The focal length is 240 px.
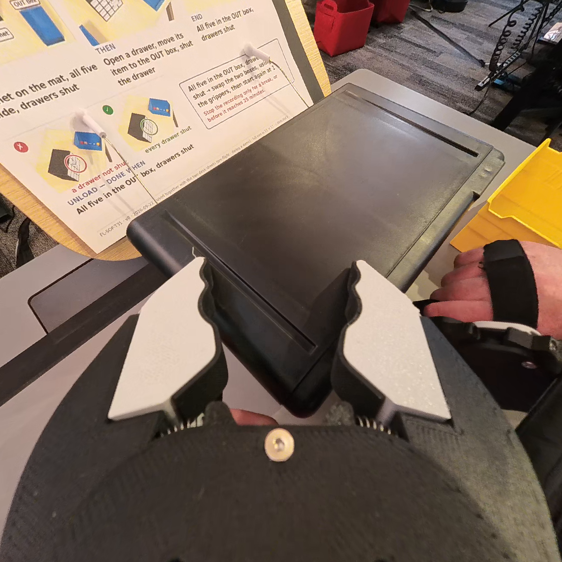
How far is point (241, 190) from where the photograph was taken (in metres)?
0.168

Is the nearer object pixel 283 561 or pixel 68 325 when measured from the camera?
pixel 283 561

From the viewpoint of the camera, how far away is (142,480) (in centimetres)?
4.4

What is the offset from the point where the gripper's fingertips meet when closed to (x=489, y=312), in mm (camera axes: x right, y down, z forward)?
(162, 35, 41)

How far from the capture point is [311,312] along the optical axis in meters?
0.130

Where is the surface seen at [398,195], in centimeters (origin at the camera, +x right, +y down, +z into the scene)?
(8.5, -6.2, 17.0)

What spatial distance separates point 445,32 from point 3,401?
4026 mm

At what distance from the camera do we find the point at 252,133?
9.69 inches

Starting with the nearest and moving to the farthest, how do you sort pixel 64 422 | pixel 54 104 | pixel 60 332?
pixel 64 422, pixel 54 104, pixel 60 332

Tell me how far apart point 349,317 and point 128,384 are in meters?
0.082

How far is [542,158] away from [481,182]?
39.8 cm

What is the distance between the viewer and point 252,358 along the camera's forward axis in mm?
122

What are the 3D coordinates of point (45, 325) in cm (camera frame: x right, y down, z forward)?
(-33.5, 6.3, 33.5)

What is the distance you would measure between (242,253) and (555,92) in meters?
2.888

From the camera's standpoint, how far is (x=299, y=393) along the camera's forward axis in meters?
0.114

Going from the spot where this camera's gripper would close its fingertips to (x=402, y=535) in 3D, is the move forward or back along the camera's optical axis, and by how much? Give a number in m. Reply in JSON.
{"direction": "back", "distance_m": 0.104}

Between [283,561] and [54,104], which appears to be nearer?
[283,561]

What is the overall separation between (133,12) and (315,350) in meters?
0.285

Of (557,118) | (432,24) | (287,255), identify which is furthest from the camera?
(432,24)

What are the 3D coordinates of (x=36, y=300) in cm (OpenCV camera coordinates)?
(-36.4, 2.8, 35.0)

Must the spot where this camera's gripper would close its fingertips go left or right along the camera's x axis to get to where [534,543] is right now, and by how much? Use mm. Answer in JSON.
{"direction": "right", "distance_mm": 43}

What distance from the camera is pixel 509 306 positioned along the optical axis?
17.6cm

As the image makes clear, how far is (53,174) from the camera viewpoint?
0.171 meters

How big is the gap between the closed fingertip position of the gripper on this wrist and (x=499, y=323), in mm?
167

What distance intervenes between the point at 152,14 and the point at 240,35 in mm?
79

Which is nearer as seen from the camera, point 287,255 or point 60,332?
point 287,255

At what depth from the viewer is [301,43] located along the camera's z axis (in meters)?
0.266
